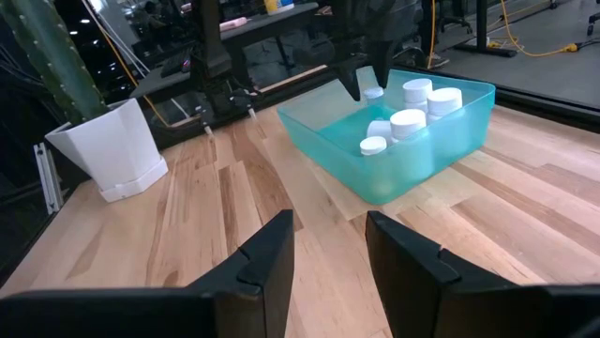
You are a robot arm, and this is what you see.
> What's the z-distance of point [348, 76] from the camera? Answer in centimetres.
39.9 cm
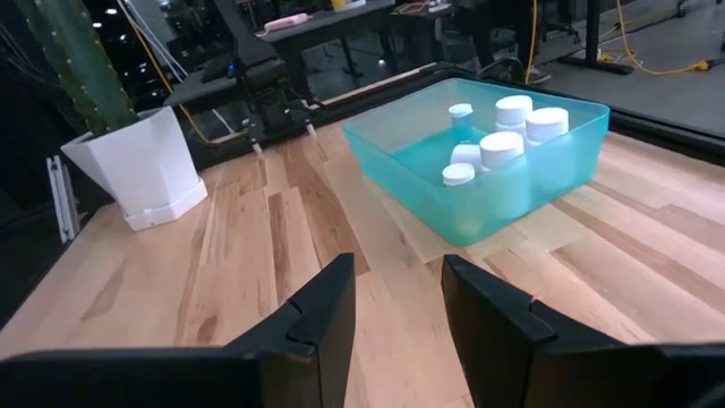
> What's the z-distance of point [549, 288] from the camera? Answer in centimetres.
26.8 cm
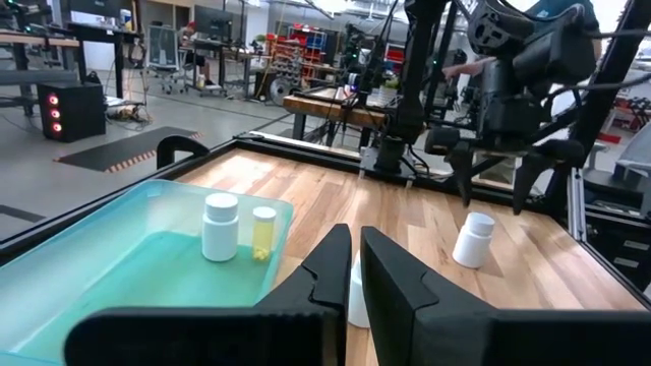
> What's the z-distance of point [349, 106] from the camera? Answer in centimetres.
174.7 cm
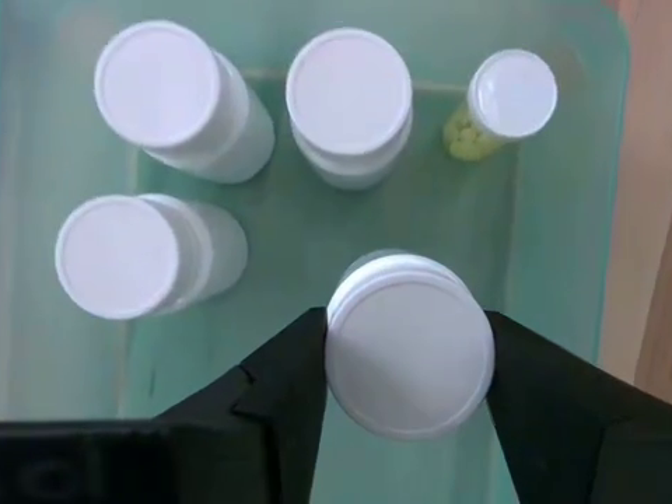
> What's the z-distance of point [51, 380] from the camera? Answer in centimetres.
21.0 cm
